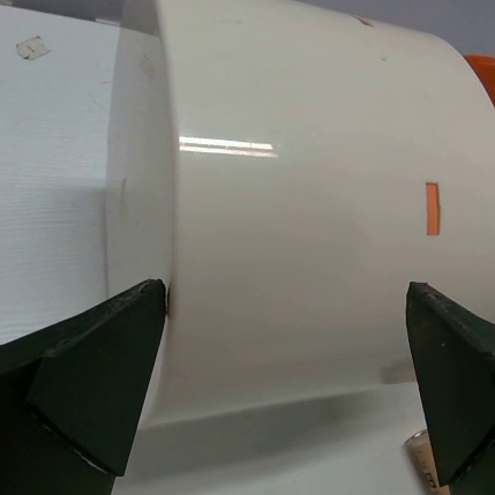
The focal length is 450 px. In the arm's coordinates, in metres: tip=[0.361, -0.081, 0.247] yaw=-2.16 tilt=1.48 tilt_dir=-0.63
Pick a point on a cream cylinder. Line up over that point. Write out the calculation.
Cream cylinder: at (312, 160)
Going straight down, the gripper lands at: (262, 311)
Error right in the picture ≈ 0.004 m
Error up in the picture ≈ 0.050 m
Picture right, in the arm's axes = (cos(yaw), sin(yaw)) = (cos(-2.16), sin(-2.16)) = (-0.556, -0.831)
Picture up, in the arm's axes = (-sin(yaw), cos(yaw)) = (0.831, -0.556)
Move = error right × picture right + error up × picture up = 0.004 × (-0.556, -0.831) + 0.050 × (0.831, -0.556) = (0.039, -0.031) m
New position = tip + move = (0.361, -0.081) + (0.039, -0.031) = (0.400, -0.112) m
Distance to move = √(0.039² + (-0.031)²) = 0.050 m
Lined up to begin with (within 0.02 m)? 0.050 ≥ 0.02, so no
